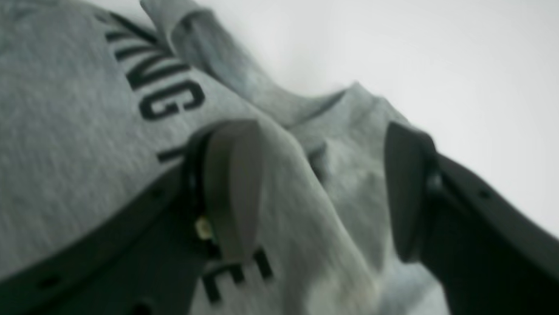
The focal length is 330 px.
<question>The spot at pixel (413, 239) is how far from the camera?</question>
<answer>8.7 cm</answer>
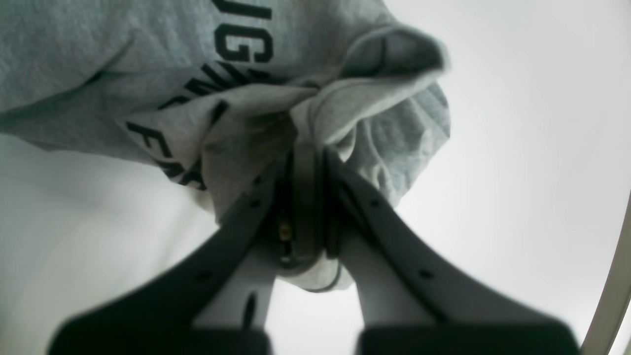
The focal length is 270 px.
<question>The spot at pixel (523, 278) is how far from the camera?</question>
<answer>29.9 cm</answer>
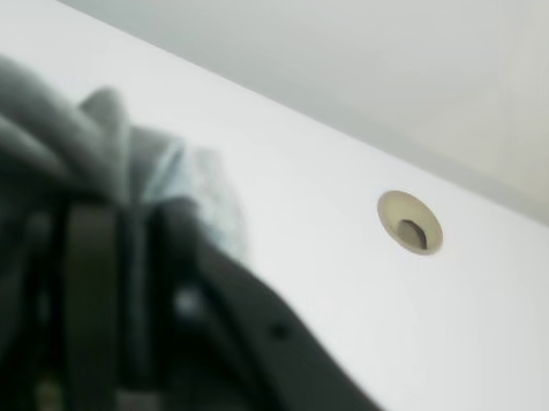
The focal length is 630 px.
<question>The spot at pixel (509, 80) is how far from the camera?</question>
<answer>69.9 cm</answer>
